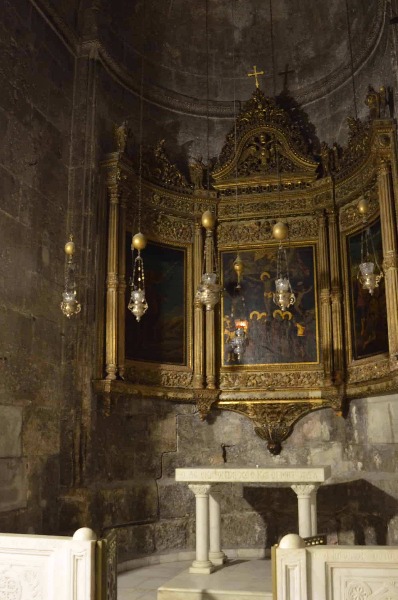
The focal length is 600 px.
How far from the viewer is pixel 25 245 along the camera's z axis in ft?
23.2

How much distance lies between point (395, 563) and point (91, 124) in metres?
6.70

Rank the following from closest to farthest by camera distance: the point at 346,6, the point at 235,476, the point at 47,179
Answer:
the point at 235,476 < the point at 47,179 < the point at 346,6

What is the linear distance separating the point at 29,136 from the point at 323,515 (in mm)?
6135

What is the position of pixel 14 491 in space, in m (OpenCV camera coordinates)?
(-1.97, 2.05, 6.38)

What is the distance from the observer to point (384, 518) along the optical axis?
7.12 meters

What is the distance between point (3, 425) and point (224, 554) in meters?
3.04

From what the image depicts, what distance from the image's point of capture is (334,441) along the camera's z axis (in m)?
8.25

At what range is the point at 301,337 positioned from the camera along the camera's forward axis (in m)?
8.62

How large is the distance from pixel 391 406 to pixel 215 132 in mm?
5427

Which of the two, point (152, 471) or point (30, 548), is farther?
point (152, 471)

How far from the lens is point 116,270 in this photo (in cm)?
807

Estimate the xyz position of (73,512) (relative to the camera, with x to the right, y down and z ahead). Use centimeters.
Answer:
(-146, 248, 692)

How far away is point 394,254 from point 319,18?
479cm

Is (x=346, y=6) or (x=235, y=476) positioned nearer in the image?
(x=235, y=476)

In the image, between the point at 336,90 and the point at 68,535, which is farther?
the point at 336,90

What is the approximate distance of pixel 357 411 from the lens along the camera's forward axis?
26.2 feet

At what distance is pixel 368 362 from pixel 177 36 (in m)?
6.19

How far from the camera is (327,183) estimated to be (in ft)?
28.8

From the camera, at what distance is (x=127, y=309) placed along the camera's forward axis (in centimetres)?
828

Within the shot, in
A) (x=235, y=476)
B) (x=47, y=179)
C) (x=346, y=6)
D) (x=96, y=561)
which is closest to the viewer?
(x=96, y=561)

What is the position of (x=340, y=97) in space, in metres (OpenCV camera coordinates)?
(2.20, -3.15, 9.45)

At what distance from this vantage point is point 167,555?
7924 mm
